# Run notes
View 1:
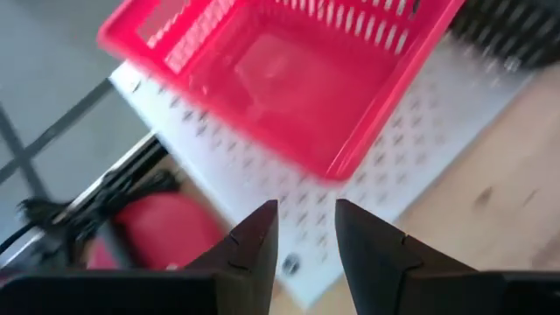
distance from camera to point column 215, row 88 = 7.8 in
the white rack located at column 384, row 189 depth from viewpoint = 6.1 in
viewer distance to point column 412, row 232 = 10.7 in
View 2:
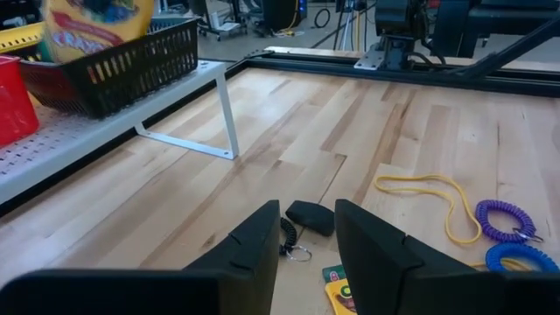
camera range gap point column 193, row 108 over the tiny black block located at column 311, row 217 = 10.4 in
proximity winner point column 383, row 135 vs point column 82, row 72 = point column 82, row 72
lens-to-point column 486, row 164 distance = 13.7 in
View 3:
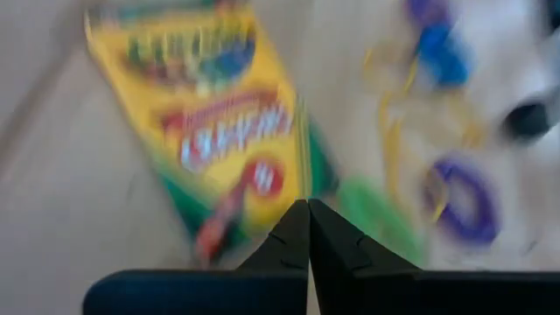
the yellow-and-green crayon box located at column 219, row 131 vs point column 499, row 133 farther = point column 499, row 133
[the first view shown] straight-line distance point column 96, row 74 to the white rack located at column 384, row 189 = 64.4 in
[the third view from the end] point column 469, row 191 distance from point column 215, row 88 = 10.0 in
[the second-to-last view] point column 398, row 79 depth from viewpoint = 22.3 in
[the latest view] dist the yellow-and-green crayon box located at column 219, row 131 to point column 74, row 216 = 2.3 in
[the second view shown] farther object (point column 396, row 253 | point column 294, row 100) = point column 294, row 100
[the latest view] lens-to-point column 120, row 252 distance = 3.7 in
